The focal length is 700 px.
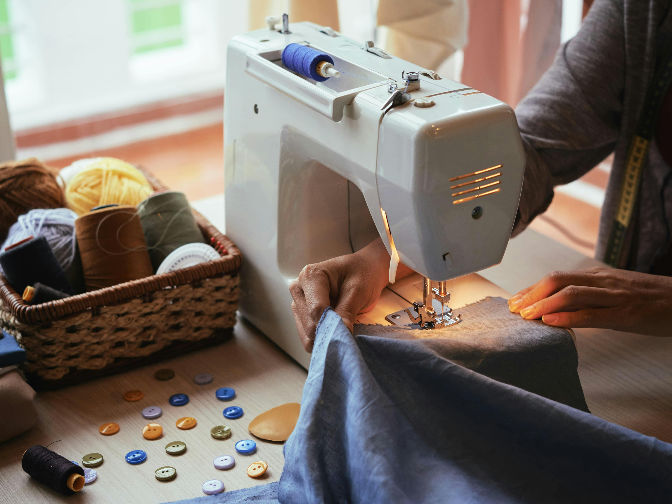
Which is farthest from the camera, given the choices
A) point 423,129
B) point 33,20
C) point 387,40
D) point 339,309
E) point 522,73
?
point 33,20

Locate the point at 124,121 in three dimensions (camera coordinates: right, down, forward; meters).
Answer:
(-1.00, -0.61, 3.30)

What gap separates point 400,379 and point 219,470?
0.88 feet

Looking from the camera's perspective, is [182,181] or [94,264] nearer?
[94,264]

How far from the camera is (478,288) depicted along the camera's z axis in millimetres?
983

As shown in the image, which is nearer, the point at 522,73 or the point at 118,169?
the point at 118,169

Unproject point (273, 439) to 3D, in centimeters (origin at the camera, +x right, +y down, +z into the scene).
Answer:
(-8, 24, 91)

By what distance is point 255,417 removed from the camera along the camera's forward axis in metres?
0.95

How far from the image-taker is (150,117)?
134 inches

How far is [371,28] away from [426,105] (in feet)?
9.14

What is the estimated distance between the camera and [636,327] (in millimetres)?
954

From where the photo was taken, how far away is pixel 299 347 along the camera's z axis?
1.04m

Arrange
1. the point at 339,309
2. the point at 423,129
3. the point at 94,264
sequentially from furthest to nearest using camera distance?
the point at 94,264 → the point at 339,309 → the point at 423,129

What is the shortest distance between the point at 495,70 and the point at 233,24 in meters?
1.88

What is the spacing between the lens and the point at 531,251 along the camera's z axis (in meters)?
1.32

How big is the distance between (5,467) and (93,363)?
189mm

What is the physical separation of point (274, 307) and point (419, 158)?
17.6 inches

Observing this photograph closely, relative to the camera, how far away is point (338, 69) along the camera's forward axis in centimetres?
91

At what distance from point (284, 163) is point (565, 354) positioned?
451mm

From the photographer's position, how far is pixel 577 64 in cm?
121

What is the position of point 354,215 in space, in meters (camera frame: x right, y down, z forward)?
(0.03, -0.06, 1.06)

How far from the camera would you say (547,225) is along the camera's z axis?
3202 millimetres

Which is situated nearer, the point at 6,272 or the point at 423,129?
the point at 423,129
